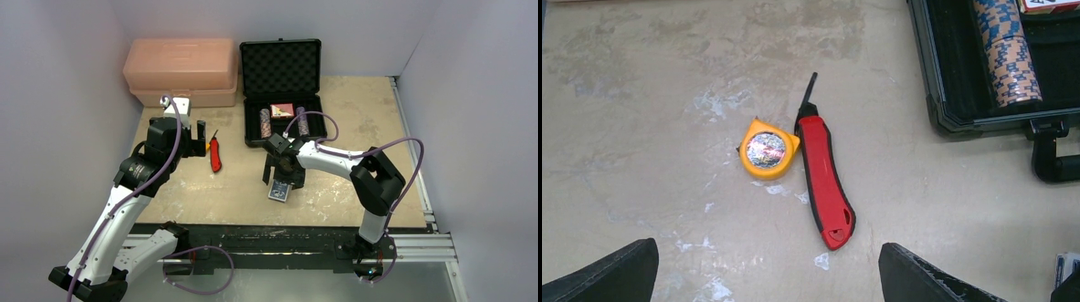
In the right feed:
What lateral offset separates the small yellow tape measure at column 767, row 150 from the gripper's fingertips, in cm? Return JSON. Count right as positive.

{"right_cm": -1.4}

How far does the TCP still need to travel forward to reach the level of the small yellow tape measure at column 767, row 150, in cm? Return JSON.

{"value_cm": 22.1}

